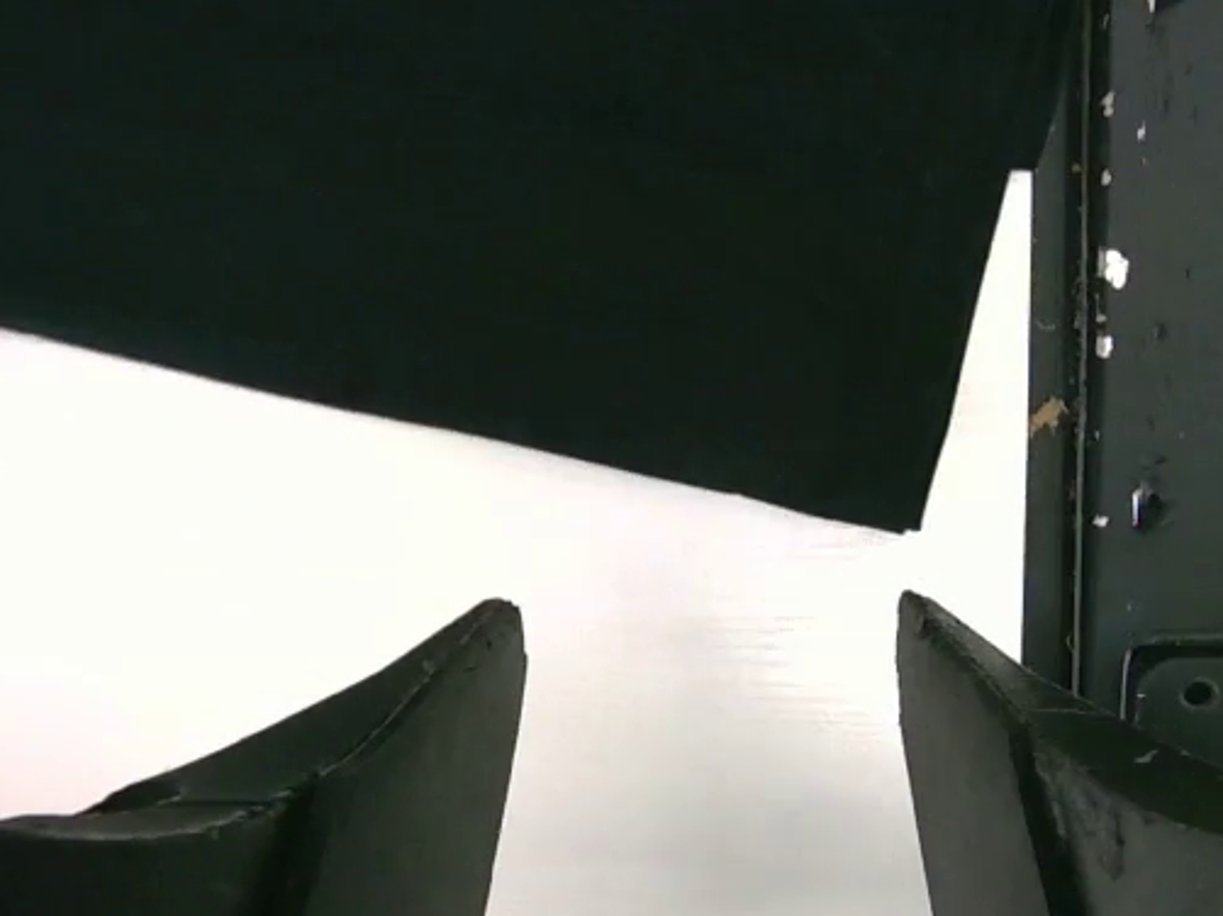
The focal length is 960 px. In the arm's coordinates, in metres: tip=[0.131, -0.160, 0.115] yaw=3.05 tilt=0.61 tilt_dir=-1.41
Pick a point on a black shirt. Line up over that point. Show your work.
Black shirt: pixel (468, 159)
Going straight down, the gripper lands at: (781, 462)
Gap right in the picture ≈ -0.079 m
Gap up in the picture ≈ 0.077 m
Picture right, in the arm's axes = (cos(yaw), sin(yaw)) = (cos(3.05), sin(3.05)) = (-0.996, 0.091)
Picture up, in the arm's axes = (-sin(yaw), cos(yaw)) = (-0.091, -0.996)
Move = gap right * picture right + gap up * picture up = -0.079 * (-0.996, 0.091) + 0.077 * (-0.091, -0.996) = (0.072, -0.084) m
New position = tip + move = (0.131, -0.160) + (0.072, -0.084) = (0.203, -0.244) m
Distance to move = sqrt(0.072^2 + (-0.084)^2) = 0.111 m
Lined up to begin with (within 0.02 m)? 0.111 >= 0.02, so no
